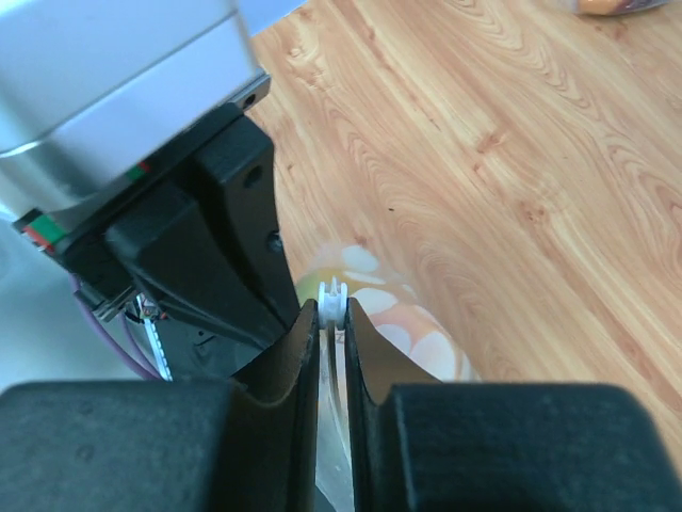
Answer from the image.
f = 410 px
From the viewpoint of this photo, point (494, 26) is 18.4 inches away.
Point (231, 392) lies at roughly 1.3 inches from the camera.
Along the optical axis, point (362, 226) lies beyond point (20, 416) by 16.0 inches.
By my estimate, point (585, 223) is 15.0 inches from the camera.
